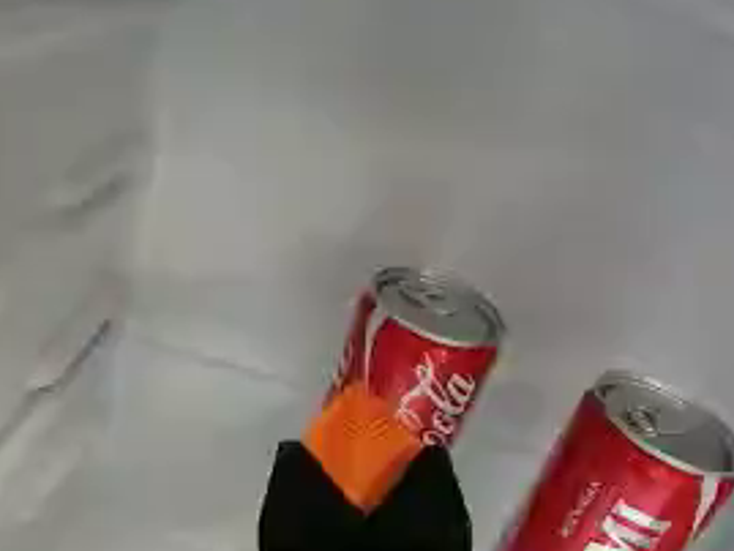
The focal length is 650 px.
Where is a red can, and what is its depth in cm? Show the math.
Pixel: (427, 336)
Endpoints: (356, 317), (481, 383)
Size in pixels = sqrt((481 - 356)^2 + (383 - 317)^2) = 141 px
Actual size: about 5.2 cm
Distance from the camera = focal length * actual size / size in pixels = 650 * 5.2 / 141 = 24.0 cm
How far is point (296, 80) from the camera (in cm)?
30.0
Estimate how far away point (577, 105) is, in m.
0.300
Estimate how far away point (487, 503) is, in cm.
40.4
